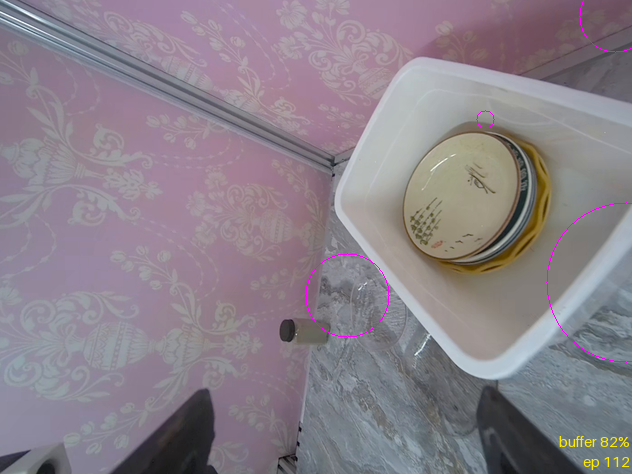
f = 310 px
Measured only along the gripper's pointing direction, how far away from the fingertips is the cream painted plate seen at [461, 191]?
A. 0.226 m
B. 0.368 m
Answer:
B. 0.368 m
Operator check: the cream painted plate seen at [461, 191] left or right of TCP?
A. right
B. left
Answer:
A. right
